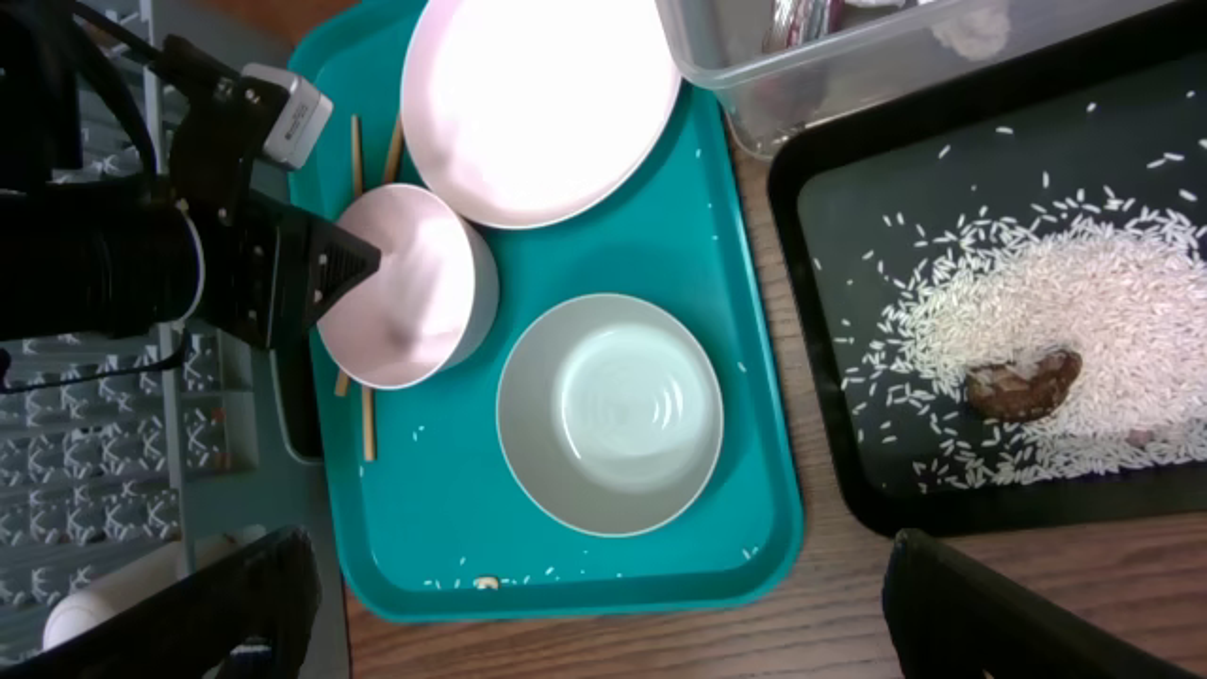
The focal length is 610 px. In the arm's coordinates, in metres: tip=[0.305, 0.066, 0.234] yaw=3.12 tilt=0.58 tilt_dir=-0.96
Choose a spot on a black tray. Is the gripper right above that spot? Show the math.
Black tray: pixel (1134, 59)
Spot straight below the gripper: (767, 418)
Offset right in the image ≈ 0.151 m
Offset up in the image ≈ 0.155 m
Image right, in the arm's axes = (cos(yaw), sin(yaw)) = (cos(3.12), sin(3.12)) = (-1.000, 0.022)
Image up, in the arm's axes = (-sin(yaw), cos(yaw)) = (-0.022, -1.000)
Move = offset right · image right + offset up · image up = 0.151 · (-1.000, 0.022) + 0.155 · (-0.022, -1.000) = (-0.154, -0.152) m
Goal = tip + move = (0.305, 0.066) + (-0.154, -0.152) = (0.151, -0.086) m
Length of the move = √((-0.154)² + (-0.152)²) = 0.216 m
Lined up (within 0.02 m)? 0.216 ≥ 0.02, so no
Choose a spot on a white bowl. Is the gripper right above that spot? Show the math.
White bowl: pixel (610, 415)
Spot straight below the gripper: (767, 418)
Offset right in the image ≈ -0.086 m
Offset up in the image ≈ -0.003 m
Image right, in the arm's axes = (cos(yaw), sin(yaw)) = (cos(3.12), sin(3.12)) = (-1.000, 0.022)
Image up, in the arm's axes = (-sin(yaw), cos(yaw)) = (-0.022, -1.000)
Move = offset right · image right + offset up · image up = -0.086 · (-1.000, 0.022) + (-0.003) · (-0.022, -1.000) = (0.086, 0.001) m
Goal = tip + move = (0.305, 0.066) + (0.086, 0.001) = (0.391, 0.067) m
Length of the move = √(0.086² + 0.001²) = 0.086 m
Lined up (within 0.02 m)? 0.086 ≥ 0.02, so no
